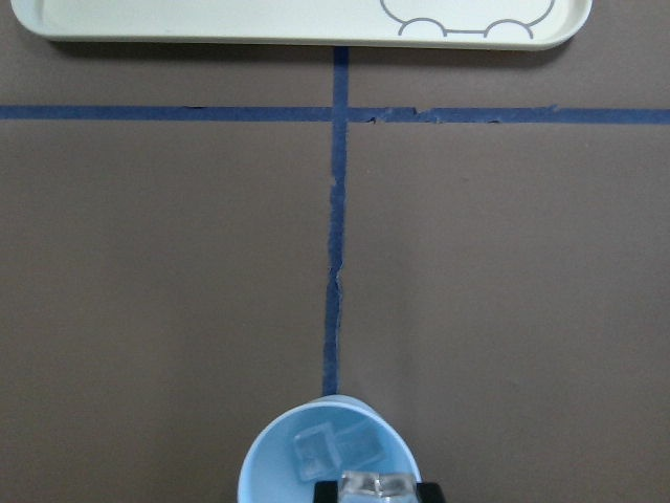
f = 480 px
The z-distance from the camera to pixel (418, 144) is 30cm.
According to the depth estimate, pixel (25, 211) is 31cm from the camera.
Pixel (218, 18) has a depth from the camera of 32cm.
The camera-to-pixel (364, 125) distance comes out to 31cm.
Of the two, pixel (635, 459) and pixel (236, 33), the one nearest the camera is pixel (635, 459).
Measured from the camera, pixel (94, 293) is 30cm away.
